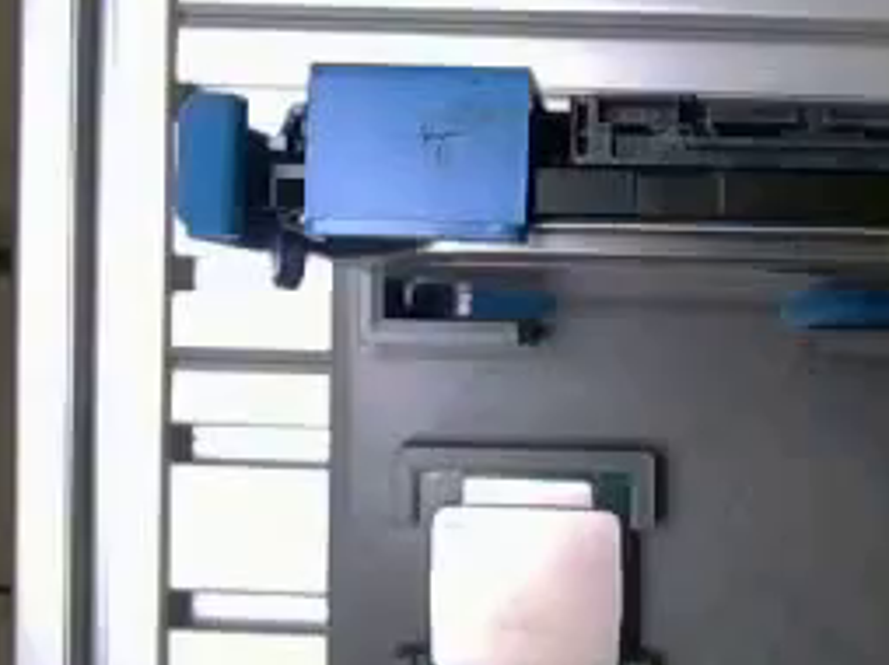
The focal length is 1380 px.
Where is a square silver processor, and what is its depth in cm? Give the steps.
Position in the image: (526, 575)
Endpoints: (432, 601), (621, 601)
Apparent size = 621 - 432 = 189 px
True size ~ 4.1 cm
Distance from the camera = focal length * true size / apparent size = 1380 * 4.1 / 189 = 29.9 cm
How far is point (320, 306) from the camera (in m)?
0.323
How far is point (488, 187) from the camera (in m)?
0.158
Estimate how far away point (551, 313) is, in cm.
31.1
